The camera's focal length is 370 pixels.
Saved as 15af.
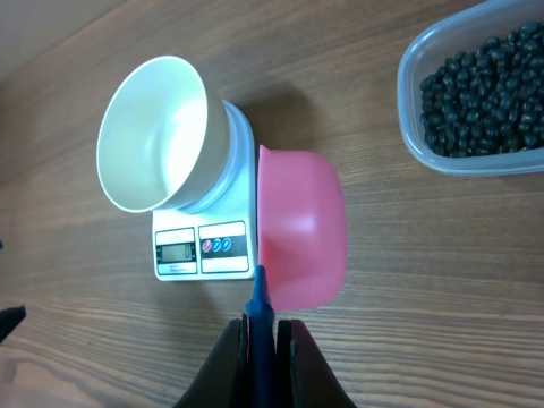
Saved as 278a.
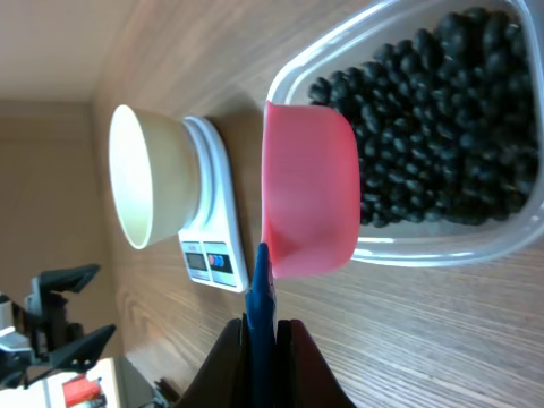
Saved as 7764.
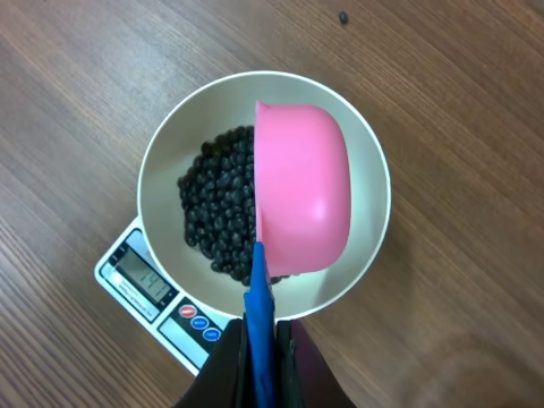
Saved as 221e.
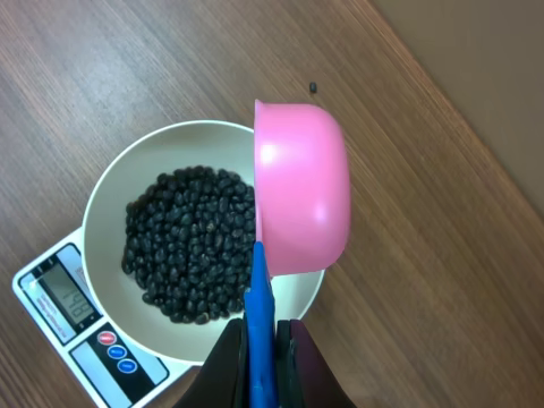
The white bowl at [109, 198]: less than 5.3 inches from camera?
no
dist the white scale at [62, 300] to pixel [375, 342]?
~11.4 inches
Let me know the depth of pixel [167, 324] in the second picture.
~28.7 inches
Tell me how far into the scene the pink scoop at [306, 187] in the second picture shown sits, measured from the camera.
~5.0 inches
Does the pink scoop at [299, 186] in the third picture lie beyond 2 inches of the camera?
yes
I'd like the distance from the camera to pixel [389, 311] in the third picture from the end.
~10.7 inches
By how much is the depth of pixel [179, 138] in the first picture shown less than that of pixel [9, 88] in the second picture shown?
18.6 inches
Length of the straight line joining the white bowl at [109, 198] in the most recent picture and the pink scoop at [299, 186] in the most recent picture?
~7.4 inches
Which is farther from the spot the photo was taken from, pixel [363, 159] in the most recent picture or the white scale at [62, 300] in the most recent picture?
pixel [363, 159] in the most recent picture
